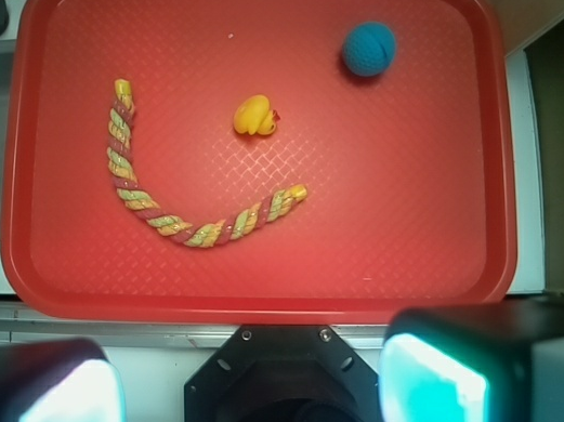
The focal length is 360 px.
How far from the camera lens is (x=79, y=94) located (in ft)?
0.93

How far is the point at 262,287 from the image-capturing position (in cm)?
27.9

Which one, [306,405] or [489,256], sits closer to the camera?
[306,405]

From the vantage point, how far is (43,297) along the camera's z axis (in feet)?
0.83

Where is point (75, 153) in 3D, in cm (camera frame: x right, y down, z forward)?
(-16.6, -4.8, 27.6)

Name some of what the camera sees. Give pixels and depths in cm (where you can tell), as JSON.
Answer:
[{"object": "blue ball", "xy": [368, 49], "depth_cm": 28.7}, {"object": "yellow duck toy", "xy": [254, 116], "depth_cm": 27.8}, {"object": "braided rope toy", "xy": [159, 220]}]

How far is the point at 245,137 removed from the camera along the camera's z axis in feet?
0.96

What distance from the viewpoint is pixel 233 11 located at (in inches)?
11.94

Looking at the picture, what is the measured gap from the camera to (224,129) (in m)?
0.29

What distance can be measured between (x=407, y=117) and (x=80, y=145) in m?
0.27

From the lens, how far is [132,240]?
10.71 inches

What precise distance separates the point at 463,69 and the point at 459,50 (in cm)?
1.8

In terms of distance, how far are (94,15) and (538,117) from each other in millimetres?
402

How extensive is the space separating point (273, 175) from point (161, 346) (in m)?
0.16

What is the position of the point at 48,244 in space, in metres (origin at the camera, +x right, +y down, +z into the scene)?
(-0.186, 0.025, 0.266)

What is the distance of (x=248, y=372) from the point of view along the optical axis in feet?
0.81
